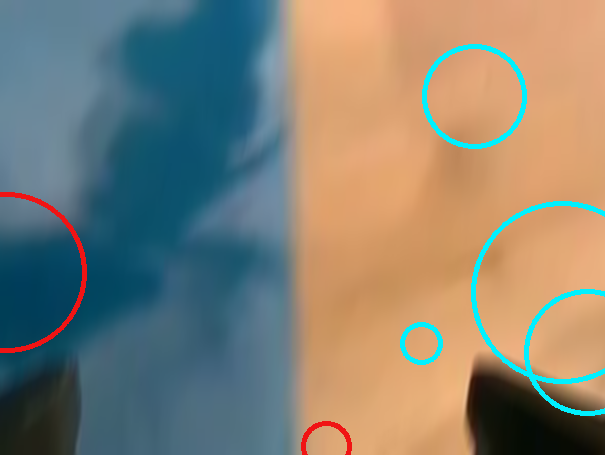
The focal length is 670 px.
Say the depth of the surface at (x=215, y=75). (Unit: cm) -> 15.7 centimetres
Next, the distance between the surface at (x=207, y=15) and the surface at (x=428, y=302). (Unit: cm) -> 11.1 centimetres
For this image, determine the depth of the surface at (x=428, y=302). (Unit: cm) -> 21.4 centimetres
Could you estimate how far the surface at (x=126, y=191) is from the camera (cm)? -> 14.5 centimetres
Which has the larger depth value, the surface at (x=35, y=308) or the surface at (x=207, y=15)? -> the surface at (x=207, y=15)
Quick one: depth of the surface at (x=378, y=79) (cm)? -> 19.1 centimetres
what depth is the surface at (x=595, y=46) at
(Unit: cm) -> 25.9 centimetres
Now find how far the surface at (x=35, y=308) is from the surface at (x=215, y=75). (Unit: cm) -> 6.7 centimetres
